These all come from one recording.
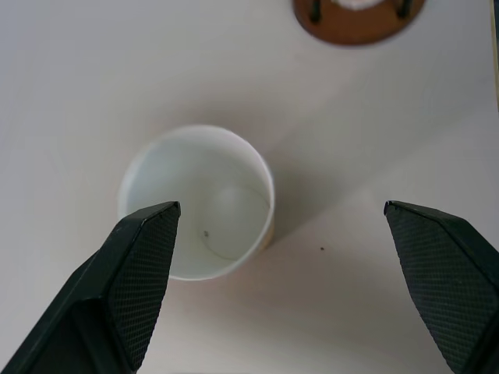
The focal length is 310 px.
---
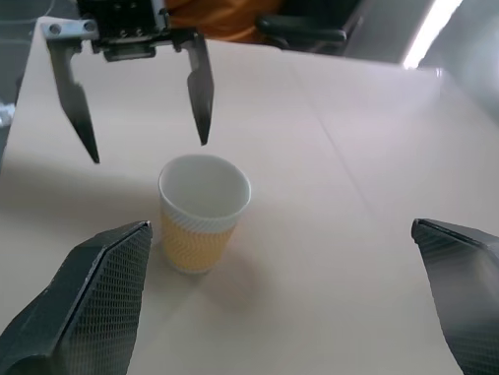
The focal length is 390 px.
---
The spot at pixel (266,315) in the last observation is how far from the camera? 33.8 cm
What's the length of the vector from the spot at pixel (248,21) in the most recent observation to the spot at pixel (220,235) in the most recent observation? 81.1 cm
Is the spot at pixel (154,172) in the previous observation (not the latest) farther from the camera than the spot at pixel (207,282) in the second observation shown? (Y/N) N
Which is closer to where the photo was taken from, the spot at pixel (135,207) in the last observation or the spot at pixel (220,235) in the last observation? The spot at pixel (220,235) in the last observation
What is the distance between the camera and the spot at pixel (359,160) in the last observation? 55.2 cm
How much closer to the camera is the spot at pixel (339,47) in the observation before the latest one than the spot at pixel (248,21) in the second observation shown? 74.0 cm
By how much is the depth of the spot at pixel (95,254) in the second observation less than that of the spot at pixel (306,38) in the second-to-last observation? 17.8 cm
